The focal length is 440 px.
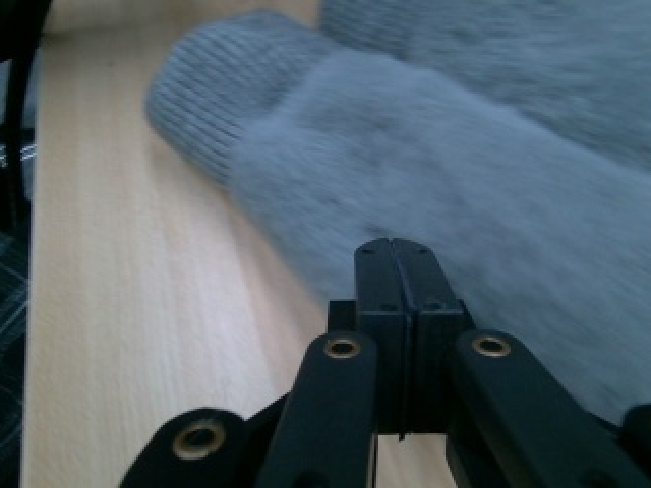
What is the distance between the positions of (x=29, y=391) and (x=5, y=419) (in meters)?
0.106

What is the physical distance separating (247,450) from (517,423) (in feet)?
0.111

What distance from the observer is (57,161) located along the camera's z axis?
8.55 inches

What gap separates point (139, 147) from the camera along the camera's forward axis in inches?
8.39

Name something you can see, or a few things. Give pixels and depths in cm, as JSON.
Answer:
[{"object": "ribbed cuff", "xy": [202, 96], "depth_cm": 18.6}]

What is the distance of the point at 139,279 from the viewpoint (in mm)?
173

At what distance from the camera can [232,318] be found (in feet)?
0.515

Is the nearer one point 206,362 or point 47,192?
point 206,362

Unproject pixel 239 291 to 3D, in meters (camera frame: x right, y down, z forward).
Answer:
(-0.031, 0.017, 0.162)

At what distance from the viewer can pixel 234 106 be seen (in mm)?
181

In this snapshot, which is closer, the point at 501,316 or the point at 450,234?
the point at 501,316

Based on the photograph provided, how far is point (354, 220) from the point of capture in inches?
5.27

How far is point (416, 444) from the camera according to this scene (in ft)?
0.402

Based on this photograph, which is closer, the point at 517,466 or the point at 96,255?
the point at 517,466

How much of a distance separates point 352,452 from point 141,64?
25.7 cm

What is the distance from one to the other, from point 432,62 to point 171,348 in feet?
0.554

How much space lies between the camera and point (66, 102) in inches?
9.51

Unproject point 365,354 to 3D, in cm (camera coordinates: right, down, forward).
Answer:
(0.6, 1.7, 6.8)
